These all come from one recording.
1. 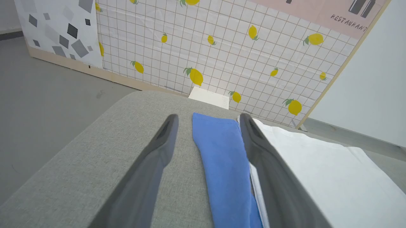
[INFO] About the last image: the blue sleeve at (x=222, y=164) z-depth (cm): 24.6
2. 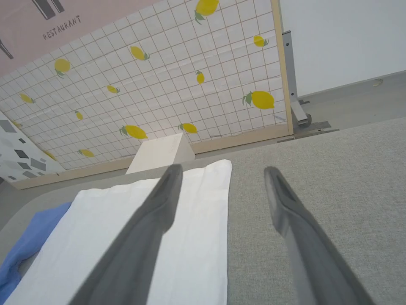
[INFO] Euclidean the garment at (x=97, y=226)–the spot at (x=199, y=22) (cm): 63.4
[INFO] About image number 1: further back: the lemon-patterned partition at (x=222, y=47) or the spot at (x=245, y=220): lemon-patterned partition at (x=222, y=47)
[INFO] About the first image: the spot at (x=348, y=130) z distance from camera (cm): 113.8
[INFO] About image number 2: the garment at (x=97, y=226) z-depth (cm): 36.9
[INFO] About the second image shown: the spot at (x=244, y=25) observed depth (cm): 63.8
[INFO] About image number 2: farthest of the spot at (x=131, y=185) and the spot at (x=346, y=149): spot at (x=131, y=185)
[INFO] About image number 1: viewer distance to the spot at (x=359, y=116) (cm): 105.7
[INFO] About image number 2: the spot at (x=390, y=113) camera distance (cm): 73.9
